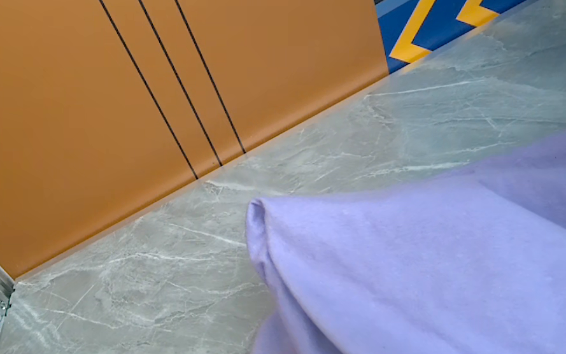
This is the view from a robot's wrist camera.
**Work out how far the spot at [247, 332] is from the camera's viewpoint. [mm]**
359 mm

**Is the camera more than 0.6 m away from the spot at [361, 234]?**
no

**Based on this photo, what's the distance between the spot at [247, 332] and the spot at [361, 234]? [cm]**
15.6 cm

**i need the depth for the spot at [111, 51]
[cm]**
48.0 cm

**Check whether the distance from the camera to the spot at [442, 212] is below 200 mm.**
no

